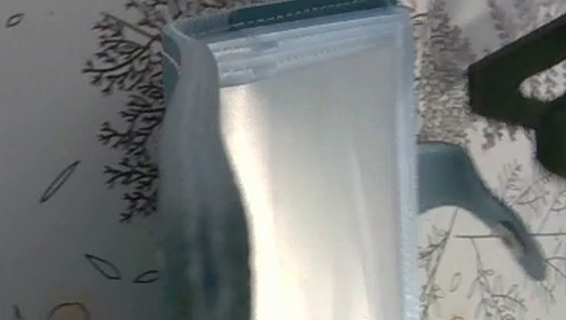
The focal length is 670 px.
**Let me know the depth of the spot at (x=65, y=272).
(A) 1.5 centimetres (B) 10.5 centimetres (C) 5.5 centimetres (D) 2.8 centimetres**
(B) 10.5 centimetres

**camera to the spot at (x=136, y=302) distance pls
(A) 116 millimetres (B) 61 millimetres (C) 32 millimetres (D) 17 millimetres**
(A) 116 millimetres

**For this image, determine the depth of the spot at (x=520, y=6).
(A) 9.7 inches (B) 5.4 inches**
(A) 9.7 inches

